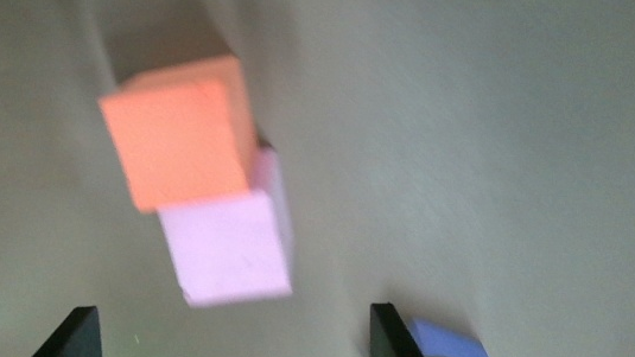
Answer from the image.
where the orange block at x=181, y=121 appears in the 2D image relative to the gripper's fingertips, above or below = above
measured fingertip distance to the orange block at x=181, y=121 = 0.09 meters
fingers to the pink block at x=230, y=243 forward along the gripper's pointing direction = 0.08 meters
